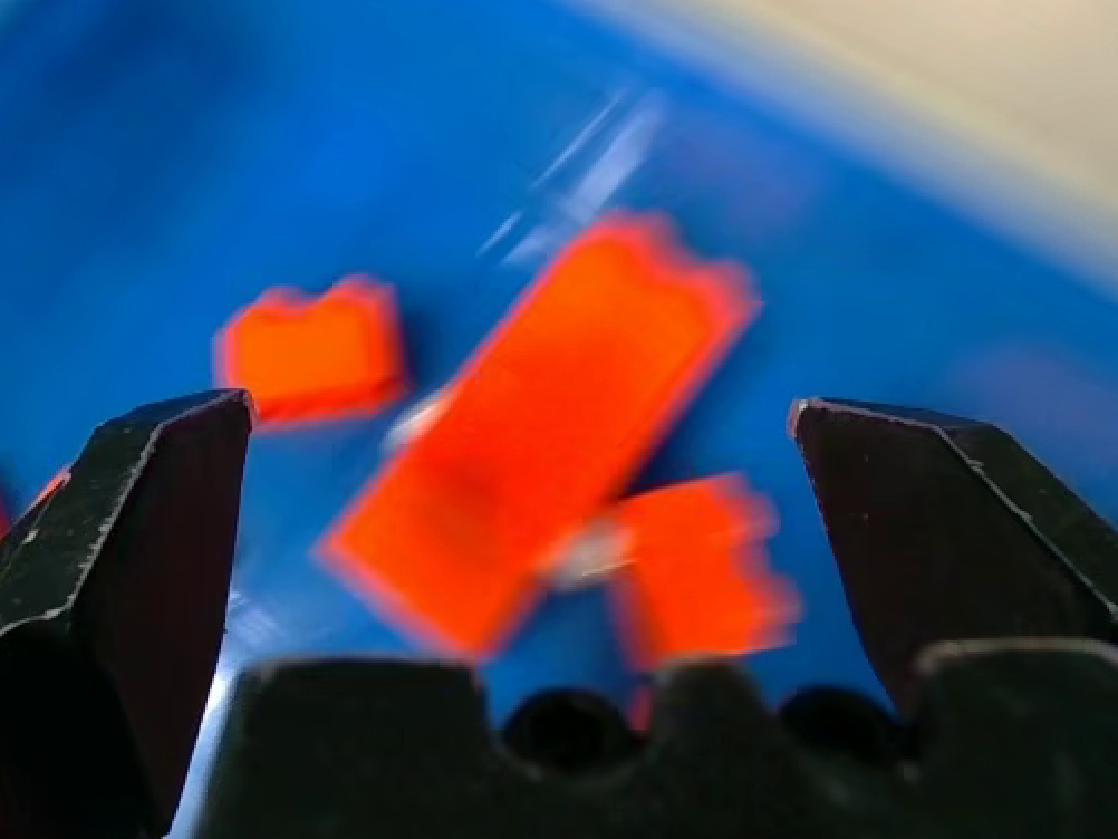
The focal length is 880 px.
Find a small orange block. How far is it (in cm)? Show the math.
Pixel: (320, 358)
Endpoints: (217, 364), (398, 339)
Size in pixels = sqrt((398 - 217)^2 + (364 - 339)^2) = 183 px
Physical size ≈ 3.3 cm
Distance from the camera = focal length * physical size / size in pixels = 880 * 3.3 / 183 = 15.9 cm
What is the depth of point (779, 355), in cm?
15.2
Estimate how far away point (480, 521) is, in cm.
13.0
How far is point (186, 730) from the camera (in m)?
0.072
